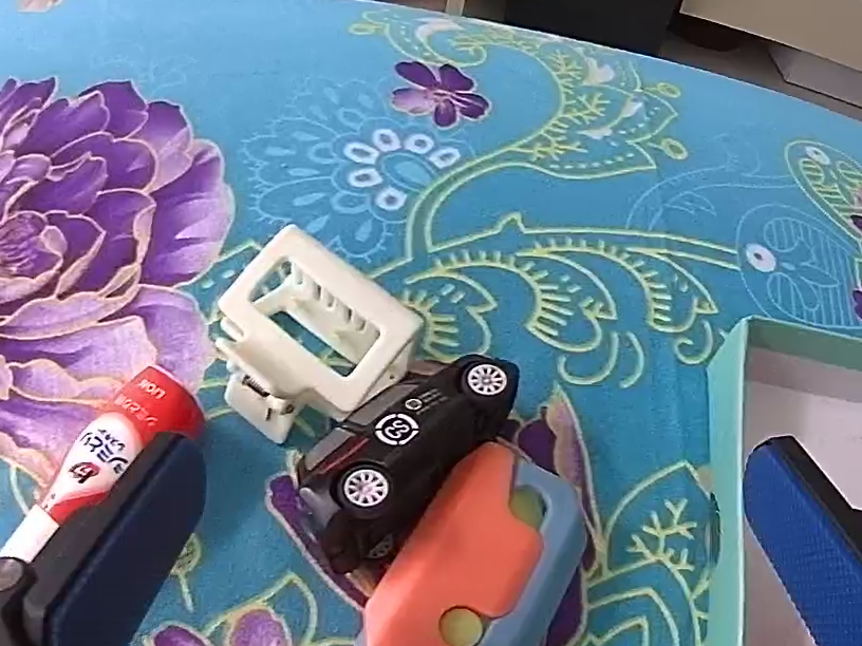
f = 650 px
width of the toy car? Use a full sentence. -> The toy car measures 2.9 cm across.
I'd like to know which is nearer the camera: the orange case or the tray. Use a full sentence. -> Between the tray and the orange case, the nearer to the camera turns out to be the orange case.
